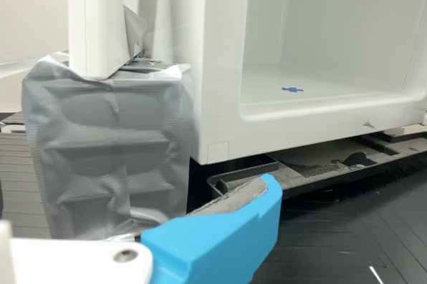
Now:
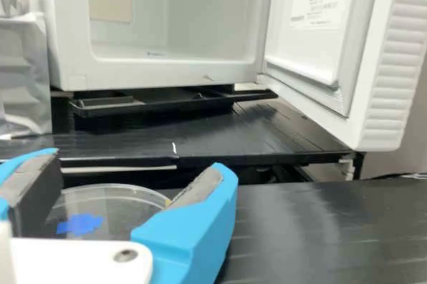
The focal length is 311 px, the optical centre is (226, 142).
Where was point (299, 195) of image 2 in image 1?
out of view
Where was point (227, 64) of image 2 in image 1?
[393, 104]
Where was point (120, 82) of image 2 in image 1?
[266, 145]
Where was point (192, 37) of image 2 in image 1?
[318, 55]
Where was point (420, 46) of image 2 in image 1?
out of view
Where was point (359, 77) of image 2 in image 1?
out of view
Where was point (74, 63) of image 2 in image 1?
[217, 127]
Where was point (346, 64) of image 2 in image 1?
out of view
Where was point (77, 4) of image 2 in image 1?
[231, 45]
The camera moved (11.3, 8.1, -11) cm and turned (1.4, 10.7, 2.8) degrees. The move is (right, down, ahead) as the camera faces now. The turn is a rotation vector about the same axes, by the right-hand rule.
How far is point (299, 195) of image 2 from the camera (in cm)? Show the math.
Match in image 1: out of view, so can't triangulate
Estimated depth ≈ 22.4 cm
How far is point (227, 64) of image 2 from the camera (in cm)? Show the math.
Match in image 1: (393, 104)
Lens distortion: small
With the camera's turn undone = (393, 104) rotated by (-1.4, -10.7, -2.8) degrees = (322, 108)
Parallax in x = 322 − 227 = 95 px
Pixels from centre = 322 − 226 = 96 px
Depth = (focal length × move right − pixels from centre × move ahead) / parallax = (311 × 11.3 − 96 × (-11)) / 95 = (3514.3 − (-1056)) / 95 = 4570.3 / 95 = 48.1 cm
